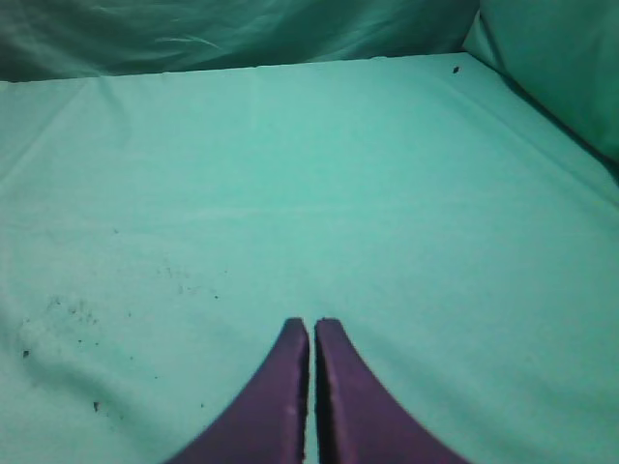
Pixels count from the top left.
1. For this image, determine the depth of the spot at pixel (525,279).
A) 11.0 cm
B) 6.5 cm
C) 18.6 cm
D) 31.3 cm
D
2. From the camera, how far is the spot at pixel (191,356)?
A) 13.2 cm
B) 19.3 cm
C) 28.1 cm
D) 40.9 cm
C
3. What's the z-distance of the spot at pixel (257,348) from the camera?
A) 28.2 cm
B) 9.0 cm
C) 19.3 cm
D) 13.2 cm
A
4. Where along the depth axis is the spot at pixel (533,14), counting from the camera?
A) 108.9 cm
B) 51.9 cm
B
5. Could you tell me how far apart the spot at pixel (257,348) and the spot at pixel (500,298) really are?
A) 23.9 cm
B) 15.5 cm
B
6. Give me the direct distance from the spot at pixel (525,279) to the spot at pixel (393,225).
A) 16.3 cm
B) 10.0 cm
B
